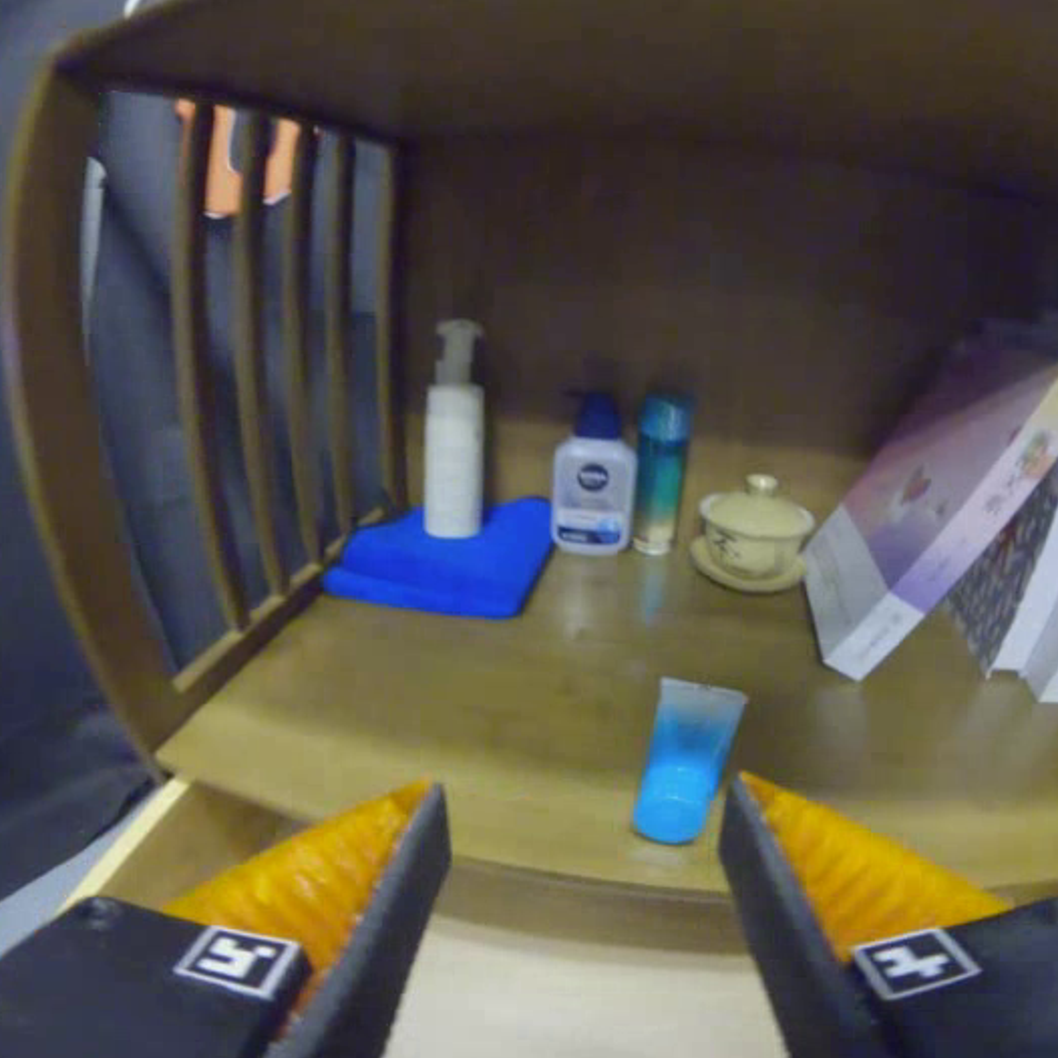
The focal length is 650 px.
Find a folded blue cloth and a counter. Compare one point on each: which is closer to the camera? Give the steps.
Folded blue cloth: pixel (447, 566), depth ≈ 41.6 cm
Counter: pixel (499, 729), depth ≈ 31.4 cm
Depths: 31.4 < 41.6
Closer: counter
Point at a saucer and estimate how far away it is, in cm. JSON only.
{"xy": [773, 584], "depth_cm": 44.8}
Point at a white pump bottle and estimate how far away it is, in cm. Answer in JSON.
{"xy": [453, 437], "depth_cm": 46.5}
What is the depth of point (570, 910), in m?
0.319
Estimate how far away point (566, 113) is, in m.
0.326
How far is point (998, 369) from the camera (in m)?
0.340
